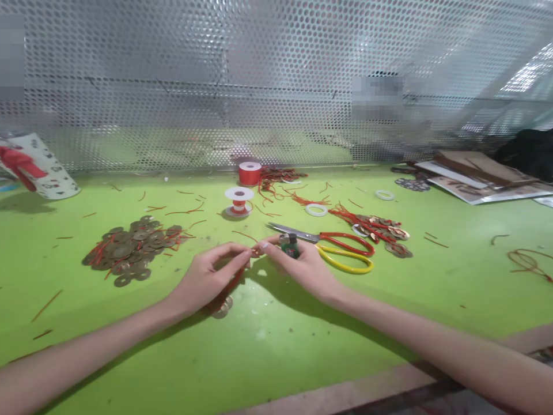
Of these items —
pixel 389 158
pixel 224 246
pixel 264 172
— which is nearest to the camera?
pixel 224 246

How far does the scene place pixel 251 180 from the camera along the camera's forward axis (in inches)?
20.11

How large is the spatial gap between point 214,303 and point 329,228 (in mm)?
281

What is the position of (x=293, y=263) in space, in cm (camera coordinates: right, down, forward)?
(1.9, 9.2, 23.1)

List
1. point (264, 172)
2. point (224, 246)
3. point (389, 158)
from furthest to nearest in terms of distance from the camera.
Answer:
point (389, 158) > point (264, 172) > point (224, 246)

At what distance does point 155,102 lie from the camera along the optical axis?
58.6cm

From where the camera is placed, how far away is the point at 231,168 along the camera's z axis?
59.2cm

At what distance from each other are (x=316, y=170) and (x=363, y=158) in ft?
0.969

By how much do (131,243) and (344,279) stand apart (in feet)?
1.209

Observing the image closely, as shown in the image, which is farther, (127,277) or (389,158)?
(389,158)

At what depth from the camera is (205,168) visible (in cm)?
56.1

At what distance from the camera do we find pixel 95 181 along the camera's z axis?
43.2 cm

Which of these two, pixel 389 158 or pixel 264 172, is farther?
pixel 389 158

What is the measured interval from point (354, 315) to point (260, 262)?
0.149 meters

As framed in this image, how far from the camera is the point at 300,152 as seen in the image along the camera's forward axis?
2.724 feet

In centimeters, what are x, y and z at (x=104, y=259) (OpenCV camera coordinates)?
(-27.8, 11.3, 25.9)

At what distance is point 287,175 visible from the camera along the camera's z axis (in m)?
0.594

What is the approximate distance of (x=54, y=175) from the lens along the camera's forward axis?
0.324m

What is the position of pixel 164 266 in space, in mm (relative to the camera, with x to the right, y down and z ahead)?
(-180, 126, 270)

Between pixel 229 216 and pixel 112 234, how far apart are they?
0.225 meters

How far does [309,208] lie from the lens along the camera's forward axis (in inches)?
17.87

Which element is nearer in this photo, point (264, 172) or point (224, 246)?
point (224, 246)

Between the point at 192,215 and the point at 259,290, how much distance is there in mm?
239
